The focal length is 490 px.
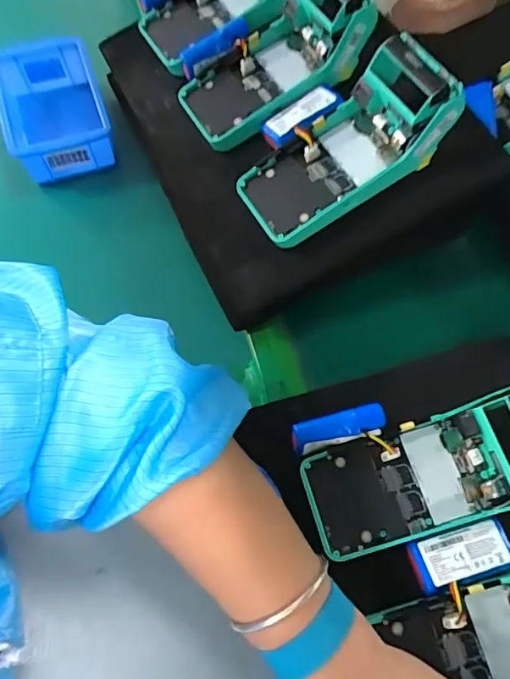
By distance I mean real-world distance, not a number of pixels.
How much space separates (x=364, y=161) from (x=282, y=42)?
13.6cm

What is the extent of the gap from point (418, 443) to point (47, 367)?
0.266 m

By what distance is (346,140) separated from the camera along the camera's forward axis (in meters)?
0.391

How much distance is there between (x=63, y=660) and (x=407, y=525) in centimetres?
25.8

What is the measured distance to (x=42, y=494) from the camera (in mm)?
236

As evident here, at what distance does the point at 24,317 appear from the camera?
0.790 feet

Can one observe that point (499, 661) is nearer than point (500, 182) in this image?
Yes

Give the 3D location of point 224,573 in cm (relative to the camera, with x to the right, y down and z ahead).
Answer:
(-1.6, 12.6, 26.2)

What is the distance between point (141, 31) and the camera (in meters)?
0.453

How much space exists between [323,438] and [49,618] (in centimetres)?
23.1

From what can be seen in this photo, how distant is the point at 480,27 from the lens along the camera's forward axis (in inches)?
19.30

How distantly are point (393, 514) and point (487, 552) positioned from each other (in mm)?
65

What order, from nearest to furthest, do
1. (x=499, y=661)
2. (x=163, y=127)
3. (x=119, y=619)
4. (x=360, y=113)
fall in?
1. (x=499, y=661)
2. (x=119, y=619)
3. (x=360, y=113)
4. (x=163, y=127)

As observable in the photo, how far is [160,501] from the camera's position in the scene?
10.25 inches

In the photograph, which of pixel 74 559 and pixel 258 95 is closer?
pixel 74 559

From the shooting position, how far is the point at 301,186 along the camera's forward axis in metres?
0.399

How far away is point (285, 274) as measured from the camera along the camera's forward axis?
396mm

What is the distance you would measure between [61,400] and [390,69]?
34.3cm

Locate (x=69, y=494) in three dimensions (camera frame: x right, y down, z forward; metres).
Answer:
(-0.089, 0.075, 0.237)

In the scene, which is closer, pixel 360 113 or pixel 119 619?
pixel 119 619

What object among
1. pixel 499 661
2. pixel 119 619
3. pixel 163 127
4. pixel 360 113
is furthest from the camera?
pixel 163 127

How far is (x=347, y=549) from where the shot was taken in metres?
0.337

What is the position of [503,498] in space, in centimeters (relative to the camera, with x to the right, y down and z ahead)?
(16.9, 10.8, 32.8)
